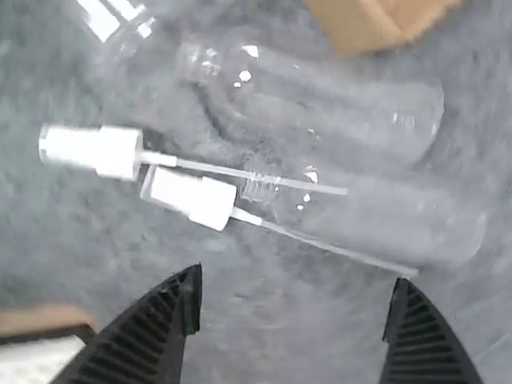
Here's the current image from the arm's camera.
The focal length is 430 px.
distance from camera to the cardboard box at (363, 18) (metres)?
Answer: 0.176 m.
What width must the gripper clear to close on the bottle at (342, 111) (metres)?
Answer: 0.051 m.
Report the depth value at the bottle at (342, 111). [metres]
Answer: 0.224 m.
